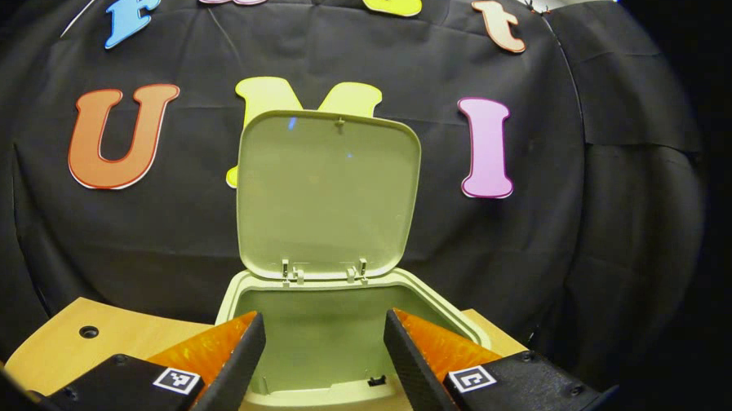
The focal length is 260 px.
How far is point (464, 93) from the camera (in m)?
0.59
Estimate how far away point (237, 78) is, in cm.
50.1
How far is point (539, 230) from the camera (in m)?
0.56
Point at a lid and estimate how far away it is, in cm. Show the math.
Position in the image: (326, 163)
Edges: (237, 191), (413, 202)
Span in the image = sqrt((413 - 237)^2 + (202 - 191)^2) = 176 px
Physical span: about 17.7 cm
Distance from the camera = focal length * physical span / span in the image = 260 * 17.7 / 176 = 26.1 cm
